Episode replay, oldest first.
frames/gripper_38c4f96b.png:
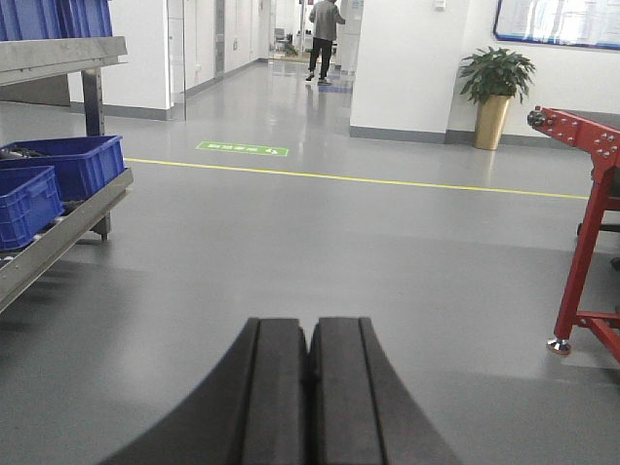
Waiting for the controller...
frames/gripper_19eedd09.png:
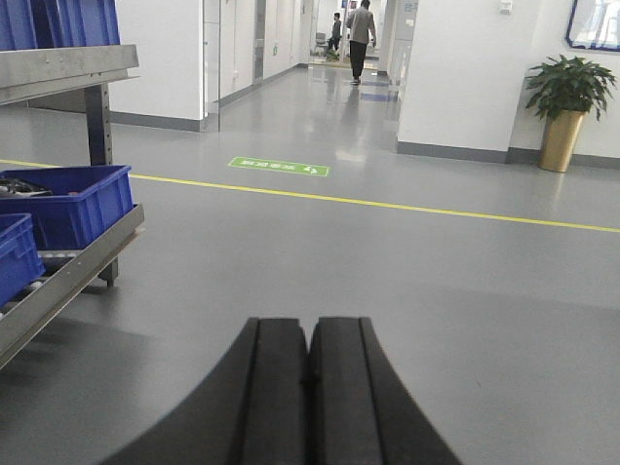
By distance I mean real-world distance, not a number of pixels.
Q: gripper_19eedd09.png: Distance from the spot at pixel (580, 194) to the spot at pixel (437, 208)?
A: About 4 ft, straight-line.
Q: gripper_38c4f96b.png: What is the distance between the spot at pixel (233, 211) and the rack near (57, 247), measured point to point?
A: Roughly 4 ft.
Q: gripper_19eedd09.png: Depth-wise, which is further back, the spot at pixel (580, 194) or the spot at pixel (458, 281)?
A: It's the spot at pixel (580, 194).
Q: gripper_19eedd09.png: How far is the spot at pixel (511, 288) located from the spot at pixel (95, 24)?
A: They're about 6 ft apart.
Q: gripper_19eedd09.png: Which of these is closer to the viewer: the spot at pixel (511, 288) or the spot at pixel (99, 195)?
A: The spot at pixel (99, 195) is the nearer one.
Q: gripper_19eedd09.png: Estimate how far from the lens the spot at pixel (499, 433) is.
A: The spot at pixel (499, 433) sits about 4 ft away.
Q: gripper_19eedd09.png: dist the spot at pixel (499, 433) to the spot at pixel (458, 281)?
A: roughly 3 ft
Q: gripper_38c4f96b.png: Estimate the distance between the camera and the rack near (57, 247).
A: Depth: 5 ft.
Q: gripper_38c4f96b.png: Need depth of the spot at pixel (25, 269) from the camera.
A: I'd say 4 ft.
